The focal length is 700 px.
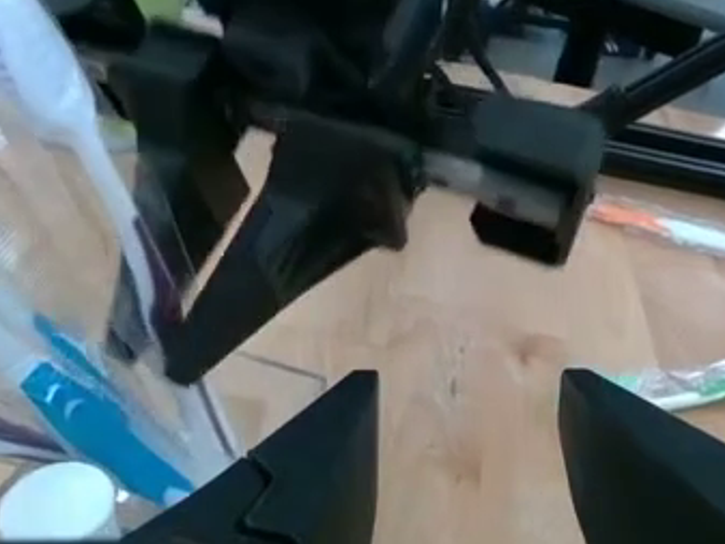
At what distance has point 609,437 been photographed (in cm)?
8.3

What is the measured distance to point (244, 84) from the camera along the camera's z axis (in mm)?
200

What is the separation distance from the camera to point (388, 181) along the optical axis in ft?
0.589

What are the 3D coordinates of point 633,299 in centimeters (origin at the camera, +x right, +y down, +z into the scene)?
(15.7, 1.6, 39.5)

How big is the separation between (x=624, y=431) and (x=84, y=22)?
18.2cm

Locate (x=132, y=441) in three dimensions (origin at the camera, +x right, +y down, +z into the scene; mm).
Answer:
(-56, 41, 173)

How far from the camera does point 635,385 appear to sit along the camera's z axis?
333 millimetres

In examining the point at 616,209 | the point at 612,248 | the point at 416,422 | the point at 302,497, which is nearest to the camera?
the point at 302,497

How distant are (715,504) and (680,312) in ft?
1.190

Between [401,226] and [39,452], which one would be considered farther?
[401,226]

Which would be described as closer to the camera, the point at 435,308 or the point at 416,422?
the point at 416,422

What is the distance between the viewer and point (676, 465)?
0.070 metres

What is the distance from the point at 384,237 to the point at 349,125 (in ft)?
0.144

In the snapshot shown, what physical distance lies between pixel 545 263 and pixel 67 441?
135 mm

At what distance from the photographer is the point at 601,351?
355 millimetres

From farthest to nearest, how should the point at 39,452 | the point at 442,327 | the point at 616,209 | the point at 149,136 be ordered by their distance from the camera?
the point at 616,209, the point at 442,327, the point at 149,136, the point at 39,452

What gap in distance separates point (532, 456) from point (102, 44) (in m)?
0.226

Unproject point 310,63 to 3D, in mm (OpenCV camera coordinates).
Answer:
(-13, -55, 184)

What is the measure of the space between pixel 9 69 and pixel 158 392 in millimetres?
85

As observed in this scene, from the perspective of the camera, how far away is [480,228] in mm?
217

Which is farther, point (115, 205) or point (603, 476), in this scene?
point (115, 205)

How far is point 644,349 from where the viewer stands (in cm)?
36.1

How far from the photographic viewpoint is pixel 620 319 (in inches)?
14.91
